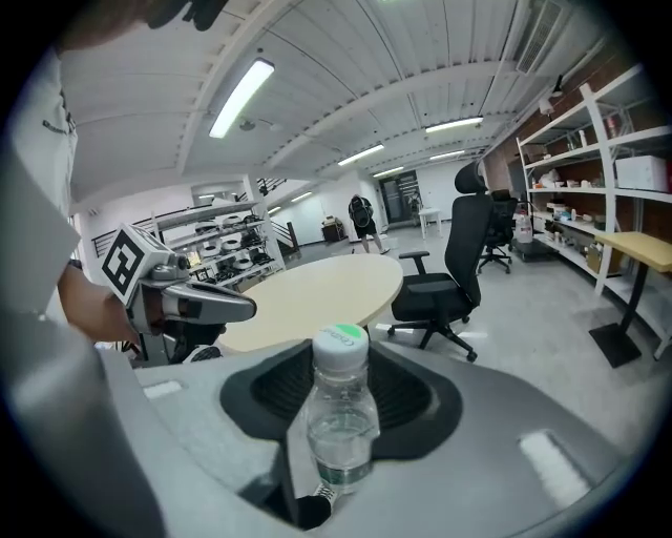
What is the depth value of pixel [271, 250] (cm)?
around 295.9 cm
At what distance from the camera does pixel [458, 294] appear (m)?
around 0.783 m
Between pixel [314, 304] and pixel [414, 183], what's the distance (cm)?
around 587.3 cm
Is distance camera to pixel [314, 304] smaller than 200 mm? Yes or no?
no
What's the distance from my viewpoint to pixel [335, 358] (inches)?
around 3.0 in
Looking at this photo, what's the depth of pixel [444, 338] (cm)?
around 98.7 cm
